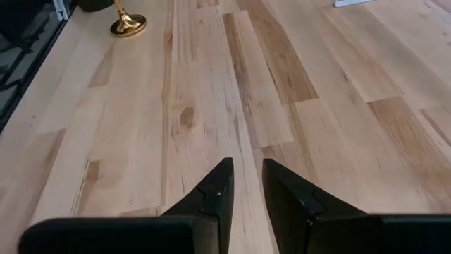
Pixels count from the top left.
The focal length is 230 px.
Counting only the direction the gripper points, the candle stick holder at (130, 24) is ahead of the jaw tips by 35.6 centimetres.
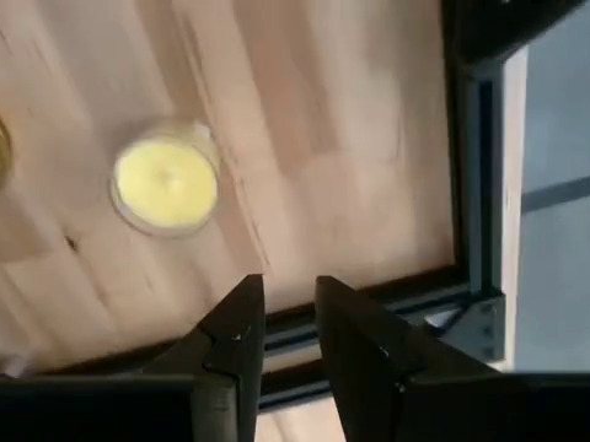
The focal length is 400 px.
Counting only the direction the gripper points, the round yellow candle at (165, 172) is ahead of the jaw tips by 9.2 centimetres.
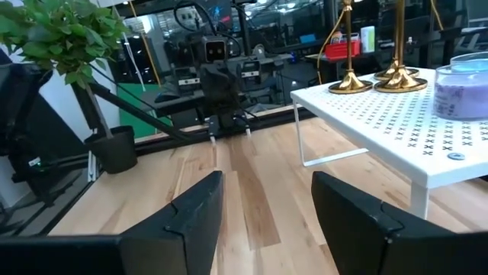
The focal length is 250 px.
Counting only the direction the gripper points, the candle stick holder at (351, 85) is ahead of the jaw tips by 29.0 centimetres.
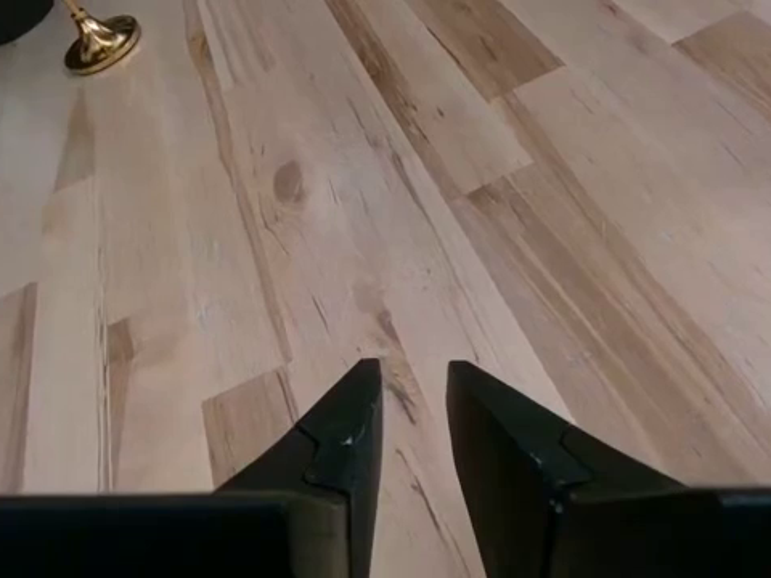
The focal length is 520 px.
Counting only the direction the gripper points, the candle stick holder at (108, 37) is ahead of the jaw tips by 36.2 centimetres.
